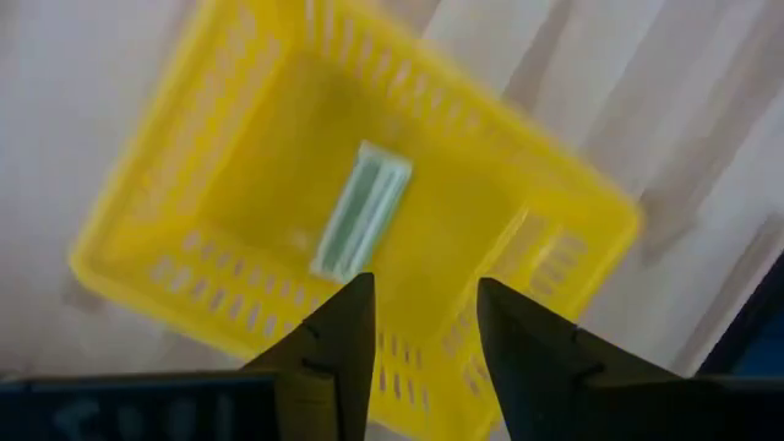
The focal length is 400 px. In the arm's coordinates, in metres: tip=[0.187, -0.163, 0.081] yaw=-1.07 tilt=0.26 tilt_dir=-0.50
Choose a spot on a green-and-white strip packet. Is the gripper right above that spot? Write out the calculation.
Green-and-white strip packet: pixel (380, 177)
Spot straight below the gripper: (384, 235)
Offset right in the picture ≈ -0.002 m
Offset up in the picture ≈ 0.026 m
Picture right, in the arm's axes = (cos(yaw), sin(yaw)) = (cos(-1.07), sin(-1.07)) = (0.480, -0.877)
Picture up, in the arm's axes = (-sin(yaw), cos(yaw)) = (0.877, 0.480)
Move = offset right × picture right + offset up × picture up = -0.002 × (0.480, -0.877) + 0.026 × (0.877, 0.480) = (0.022, 0.014) m
Target = tip + move = (0.187, -0.163) + (0.022, 0.014) = (0.209, -0.149) m
Length of the move = √(0.022² + 0.014²) = 0.026 m
Lined up (within 0.02 m)? 0.026 ≥ 0.02, so no
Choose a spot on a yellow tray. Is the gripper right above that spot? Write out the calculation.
Yellow tray: pixel (300, 79)
Spot straight below the gripper: (384, 235)
Offset right in the picture ≈ -0.033 m
Offset up in the picture ≈ 0.066 m
Picture right, in the arm's axes = (cos(yaw), sin(yaw)) = (cos(-1.07), sin(-1.07)) = (0.480, -0.877)
Picture up, in the arm's axes = (-sin(yaw), cos(yaw)) = (0.877, 0.480)
Move = offset right × picture right + offset up × picture up = -0.033 × (0.480, -0.877) + 0.066 × (0.877, 0.480) = (0.042, 0.061) m
Target = tip + move = (0.187, -0.163) + (0.042, 0.061) = (0.229, -0.102) m
Length of the move = √(0.042² + 0.061²) = 0.074 m
Lined up (within 0.02 m)? 0.074 ≥ 0.02, so no
